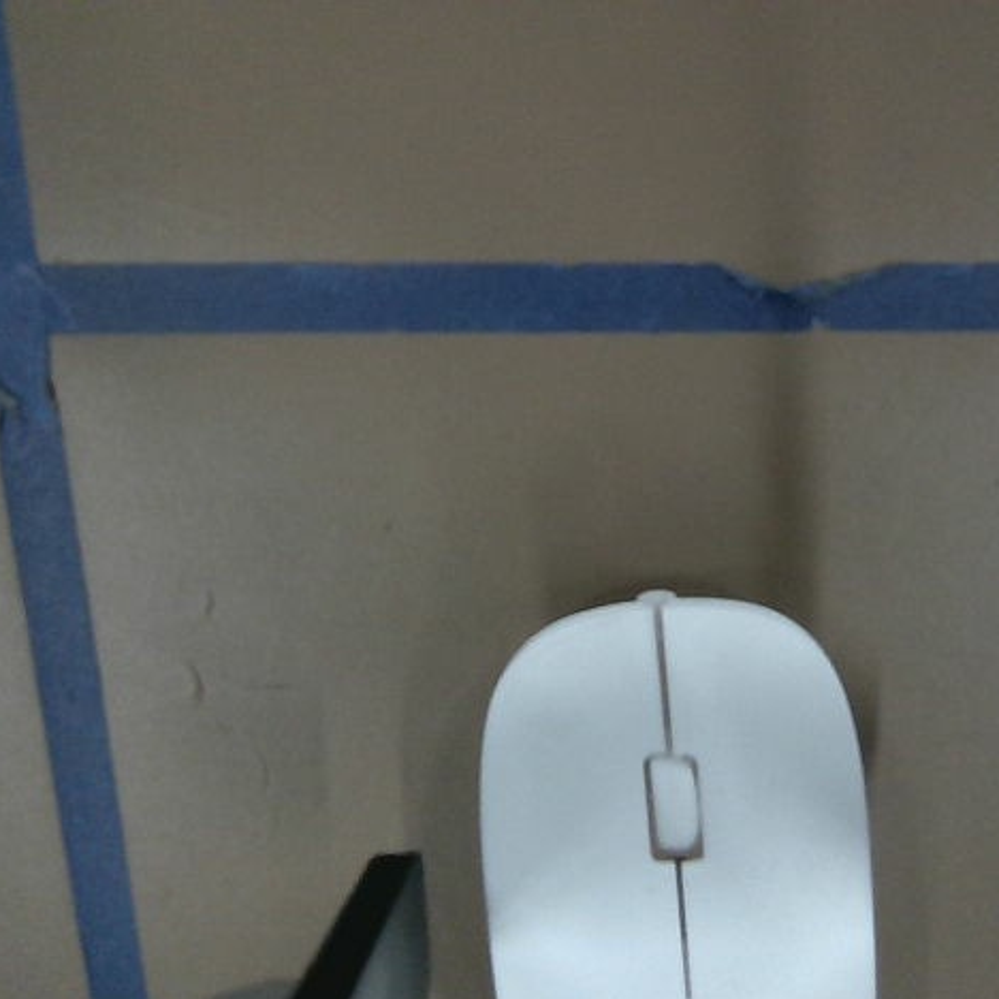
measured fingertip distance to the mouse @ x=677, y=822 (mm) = 24
